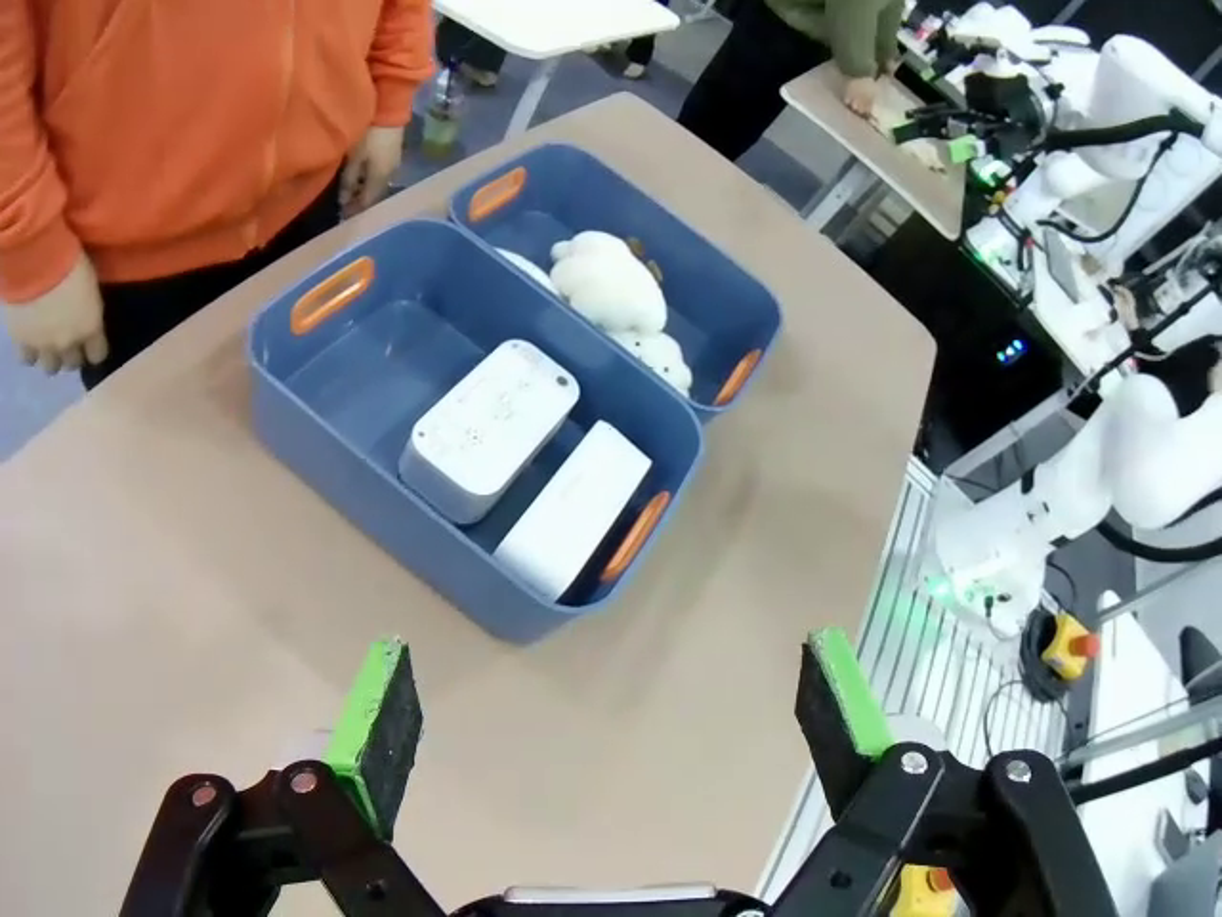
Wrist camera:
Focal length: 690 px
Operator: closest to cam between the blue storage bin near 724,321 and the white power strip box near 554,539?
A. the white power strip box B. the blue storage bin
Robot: A.
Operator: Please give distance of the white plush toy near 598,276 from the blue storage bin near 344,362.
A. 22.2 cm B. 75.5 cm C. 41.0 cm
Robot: A.
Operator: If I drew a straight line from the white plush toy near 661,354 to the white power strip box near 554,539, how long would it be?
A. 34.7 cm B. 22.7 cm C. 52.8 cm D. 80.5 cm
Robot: B.
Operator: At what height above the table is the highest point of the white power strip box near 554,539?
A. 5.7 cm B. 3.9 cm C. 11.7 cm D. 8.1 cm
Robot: D.
